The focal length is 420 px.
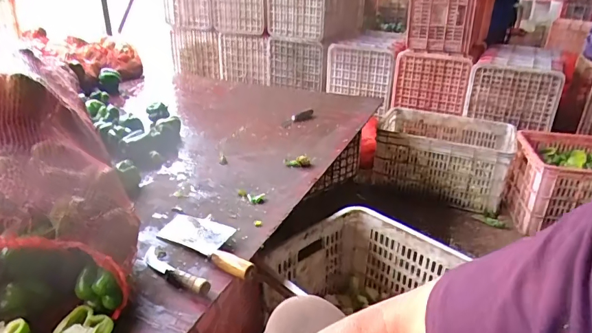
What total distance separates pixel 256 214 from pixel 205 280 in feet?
0.813

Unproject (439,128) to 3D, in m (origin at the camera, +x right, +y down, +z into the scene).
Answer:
(0.608, -0.161, 1.775)

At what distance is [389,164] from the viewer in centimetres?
167.1

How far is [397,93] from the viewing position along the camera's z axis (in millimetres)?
1864

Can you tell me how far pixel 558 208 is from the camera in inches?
53.39

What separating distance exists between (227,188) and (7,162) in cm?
47.9

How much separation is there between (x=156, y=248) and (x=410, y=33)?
56.61 inches

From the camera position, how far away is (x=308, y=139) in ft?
4.238

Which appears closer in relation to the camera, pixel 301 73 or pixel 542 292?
pixel 542 292

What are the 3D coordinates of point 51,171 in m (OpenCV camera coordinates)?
(-0.392, 0.008, 0.675)

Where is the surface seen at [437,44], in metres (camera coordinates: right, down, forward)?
(0.587, -0.505, 1.741)

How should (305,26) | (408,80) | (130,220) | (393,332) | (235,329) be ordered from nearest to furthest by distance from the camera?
(393,332), (130,220), (235,329), (408,80), (305,26)

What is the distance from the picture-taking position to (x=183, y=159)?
1181 millimetres

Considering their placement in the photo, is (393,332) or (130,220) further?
(130,220)

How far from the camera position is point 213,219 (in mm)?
870

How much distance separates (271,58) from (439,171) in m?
1.088

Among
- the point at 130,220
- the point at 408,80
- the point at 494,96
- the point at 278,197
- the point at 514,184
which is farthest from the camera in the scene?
the point at 408,80

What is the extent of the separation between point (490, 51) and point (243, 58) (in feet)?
4.125

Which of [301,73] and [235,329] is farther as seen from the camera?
[301,73]

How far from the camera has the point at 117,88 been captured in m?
1.751

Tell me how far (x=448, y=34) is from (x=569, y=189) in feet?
2.572

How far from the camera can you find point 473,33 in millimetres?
1784

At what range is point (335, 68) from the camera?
210.5cm
